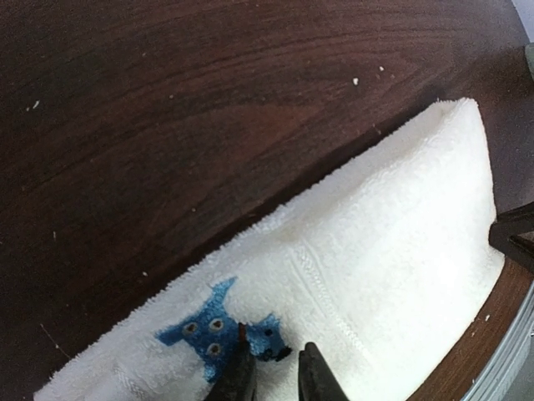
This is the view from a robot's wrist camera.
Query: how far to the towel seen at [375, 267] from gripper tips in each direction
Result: 1.5 in to the right / 0.9 in up / 0.9 in forward
